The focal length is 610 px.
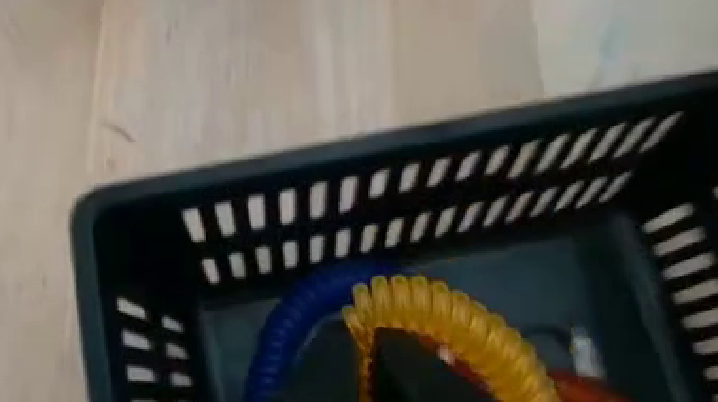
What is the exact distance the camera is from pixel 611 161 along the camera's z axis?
159 millimetres

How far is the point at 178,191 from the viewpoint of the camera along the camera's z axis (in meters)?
0.117

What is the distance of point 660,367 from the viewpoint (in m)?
0.172

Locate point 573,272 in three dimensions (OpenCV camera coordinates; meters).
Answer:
(0.060, 0.021, 0.178)

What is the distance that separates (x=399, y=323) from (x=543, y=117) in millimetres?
57

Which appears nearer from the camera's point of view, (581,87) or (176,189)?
(176,189)

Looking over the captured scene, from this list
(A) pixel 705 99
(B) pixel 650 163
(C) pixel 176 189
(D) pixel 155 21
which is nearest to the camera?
(C) pixel 176 189

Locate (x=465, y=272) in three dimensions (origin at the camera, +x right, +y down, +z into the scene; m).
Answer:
(0.029, 0.020, 0.174)

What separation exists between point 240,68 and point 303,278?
0.073m

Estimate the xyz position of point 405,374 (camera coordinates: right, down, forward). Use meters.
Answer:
(0.006, 0.023, 0.081)

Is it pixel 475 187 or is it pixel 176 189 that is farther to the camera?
pixel 475 187

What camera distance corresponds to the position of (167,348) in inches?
5.36

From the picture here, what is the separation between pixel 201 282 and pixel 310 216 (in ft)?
0.117

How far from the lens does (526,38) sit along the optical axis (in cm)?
20.7

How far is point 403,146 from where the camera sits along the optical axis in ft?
0.414

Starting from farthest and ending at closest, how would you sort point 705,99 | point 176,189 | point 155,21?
point 155,21 → point 705,99 → point 176,189

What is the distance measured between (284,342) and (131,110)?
8.7 cm

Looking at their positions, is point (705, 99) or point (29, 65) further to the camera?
point (29, 65)

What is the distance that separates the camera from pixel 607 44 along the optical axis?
21.0 centimetres

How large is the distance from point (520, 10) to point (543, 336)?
0.354 feet

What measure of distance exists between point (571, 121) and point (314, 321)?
7.4 cm

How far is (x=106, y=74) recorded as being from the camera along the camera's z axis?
0.605 feet

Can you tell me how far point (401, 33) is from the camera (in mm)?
203
